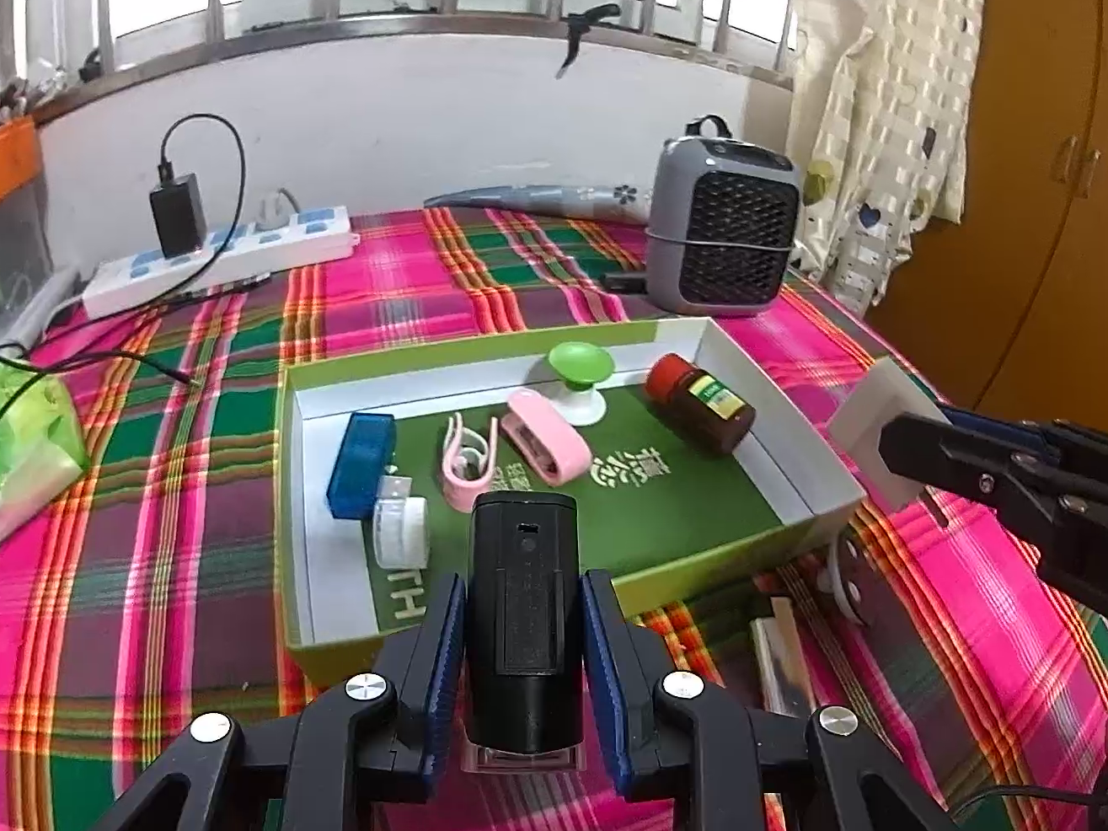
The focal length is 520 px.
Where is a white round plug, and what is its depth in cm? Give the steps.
Position in the image: (401, 529)
Opposite edges: (372, 523), (427, 521)
Apparent size = sqrt((427 - 372)^2 + (523 - 521)^2) = 55 px
Actual size ≈ 2.0 cm
Distance from the camera = focal length * actual size / apparent size = 520 * 2.0 / 55 = 18.9 cm
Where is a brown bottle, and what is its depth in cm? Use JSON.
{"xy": [700, 403], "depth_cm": 24.3}
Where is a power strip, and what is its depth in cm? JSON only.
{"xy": [224, 264], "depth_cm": 35.9}
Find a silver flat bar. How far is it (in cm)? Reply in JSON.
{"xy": [780, 656], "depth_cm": 17.0}
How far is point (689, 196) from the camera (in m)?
0.291
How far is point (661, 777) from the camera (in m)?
0.064
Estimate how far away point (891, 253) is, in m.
0.765
